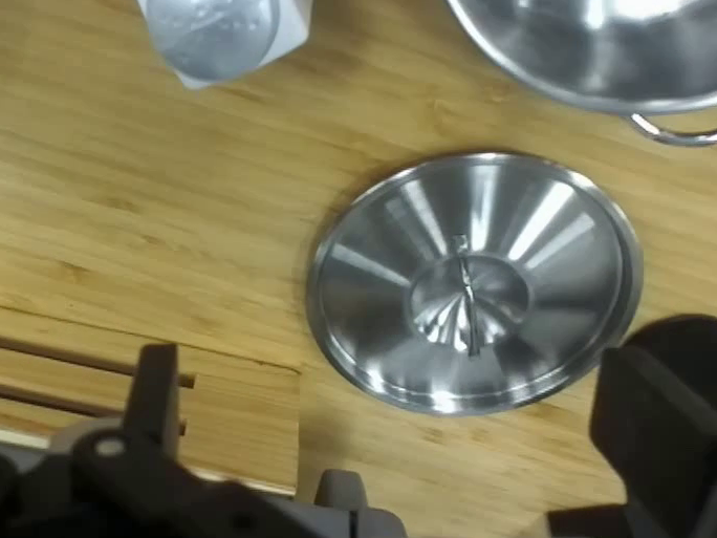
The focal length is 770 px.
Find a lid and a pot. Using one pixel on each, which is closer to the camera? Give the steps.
Lid: pixel (475, 287), depth ~ 28.8 cm
Pot: pixel (652, 4), depth ~ 21.7 cm
Compare the depths: 21.7 < 28.8
Closer: pot
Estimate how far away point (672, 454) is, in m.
0.132
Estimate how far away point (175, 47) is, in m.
0.182
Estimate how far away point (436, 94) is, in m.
0.253
